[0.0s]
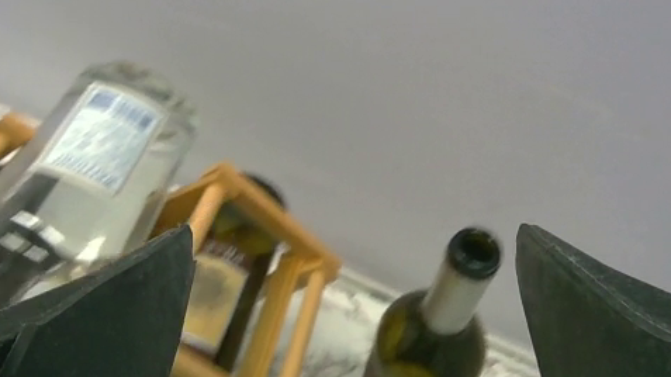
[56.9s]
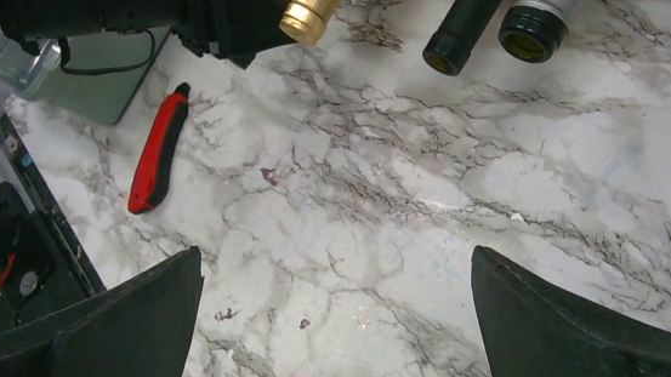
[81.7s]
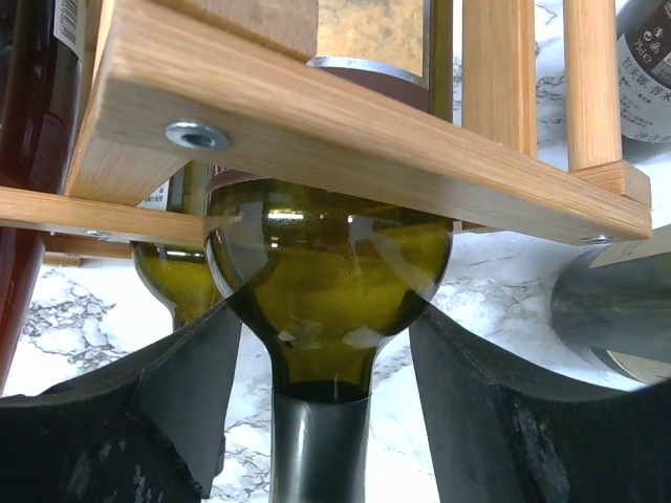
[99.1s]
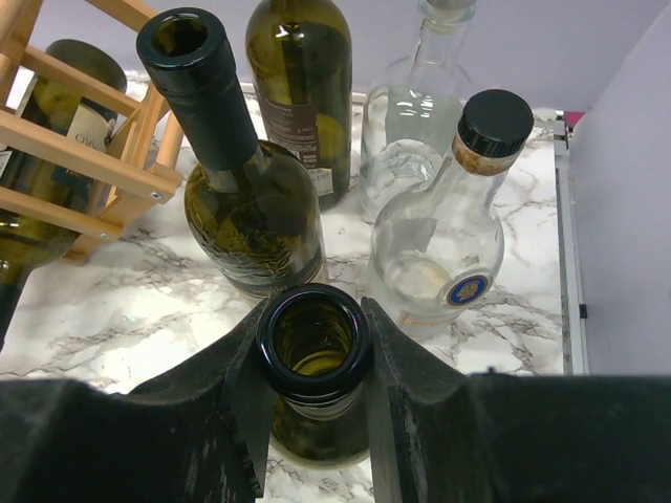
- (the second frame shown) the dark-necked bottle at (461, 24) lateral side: right
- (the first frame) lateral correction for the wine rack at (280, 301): 6.1 centimetres left
